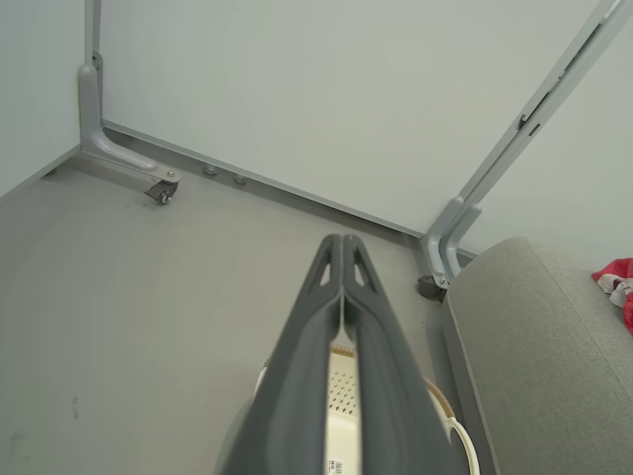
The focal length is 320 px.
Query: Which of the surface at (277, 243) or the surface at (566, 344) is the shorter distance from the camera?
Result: The surface at (566, 344).
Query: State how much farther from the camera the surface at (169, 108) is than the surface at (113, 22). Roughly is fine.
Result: 11 cm.
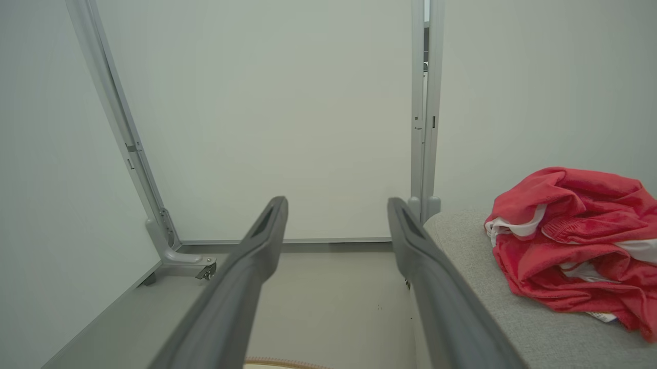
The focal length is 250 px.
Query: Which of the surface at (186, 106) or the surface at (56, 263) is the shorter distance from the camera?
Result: The surface at (56, 263).
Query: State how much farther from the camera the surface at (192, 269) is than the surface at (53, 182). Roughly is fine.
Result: 33 cm.
